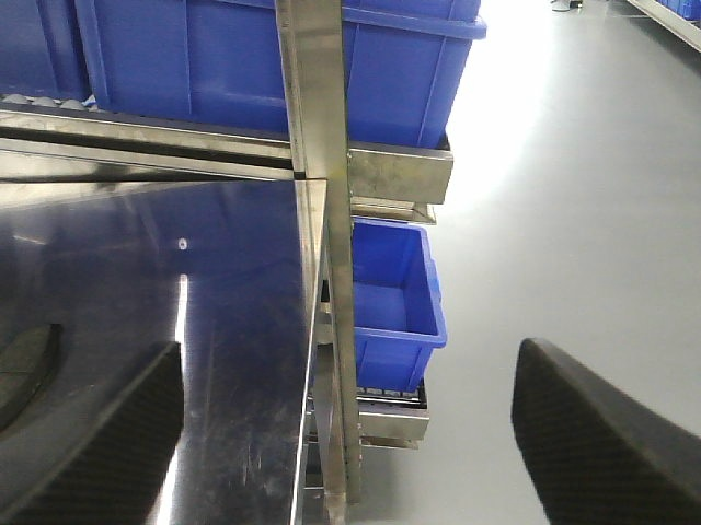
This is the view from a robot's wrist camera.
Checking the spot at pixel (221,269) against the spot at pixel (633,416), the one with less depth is the spot at pixel (633,416).
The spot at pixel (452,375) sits 147.1 cm from the camera.
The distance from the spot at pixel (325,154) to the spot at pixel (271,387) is 31.1 cm.
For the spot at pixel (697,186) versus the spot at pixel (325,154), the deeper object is the spot at pixel (697,186).
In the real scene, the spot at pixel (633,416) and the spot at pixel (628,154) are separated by 270.5 cm, point to point.
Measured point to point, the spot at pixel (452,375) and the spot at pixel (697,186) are 151.8 cm apart.
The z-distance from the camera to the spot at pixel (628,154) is 246.2 cm.
